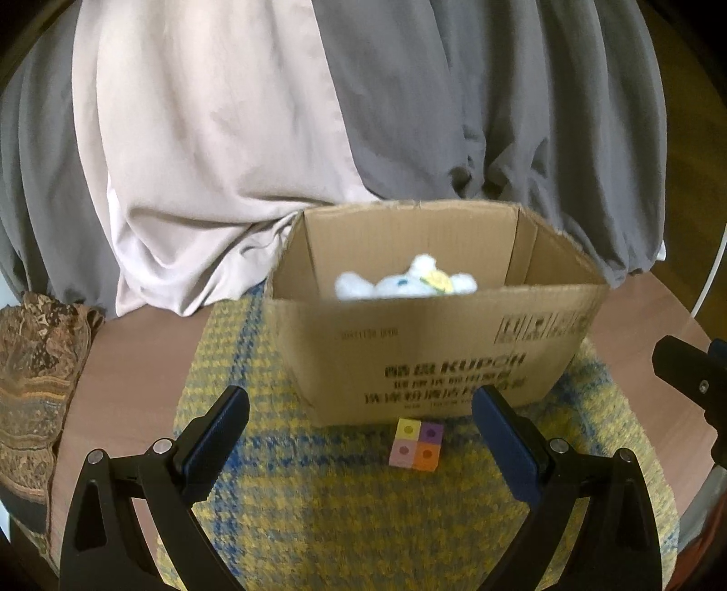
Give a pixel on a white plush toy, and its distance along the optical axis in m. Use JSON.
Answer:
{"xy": [405, 284], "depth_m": 0.212}

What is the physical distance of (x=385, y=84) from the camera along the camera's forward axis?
0.310 m

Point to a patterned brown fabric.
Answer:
(32, 387)

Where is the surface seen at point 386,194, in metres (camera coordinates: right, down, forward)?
(0.050, -0.205, 0.471)

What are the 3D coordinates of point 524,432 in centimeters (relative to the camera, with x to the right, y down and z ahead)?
(5.3, 4.0, 7.2)

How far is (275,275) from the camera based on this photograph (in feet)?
0.550

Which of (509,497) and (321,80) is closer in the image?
(509,497)

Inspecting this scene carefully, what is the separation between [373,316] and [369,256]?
0.149 meters

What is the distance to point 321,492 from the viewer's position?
0.195 meters

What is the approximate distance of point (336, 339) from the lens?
16.1 cm

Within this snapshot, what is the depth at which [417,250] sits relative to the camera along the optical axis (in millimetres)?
281

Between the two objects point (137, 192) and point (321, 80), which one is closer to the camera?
point (137, 192)

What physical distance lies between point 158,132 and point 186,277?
8.66 inches

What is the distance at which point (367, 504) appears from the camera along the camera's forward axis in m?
0.185

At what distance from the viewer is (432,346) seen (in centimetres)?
16.4

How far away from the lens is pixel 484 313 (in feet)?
0.482

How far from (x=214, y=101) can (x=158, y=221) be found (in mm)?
194

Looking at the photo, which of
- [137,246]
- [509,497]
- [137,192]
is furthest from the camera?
[137,246]

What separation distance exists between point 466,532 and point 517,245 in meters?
0.283

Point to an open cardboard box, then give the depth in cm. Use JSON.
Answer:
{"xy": [436, 346], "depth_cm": 16.4}
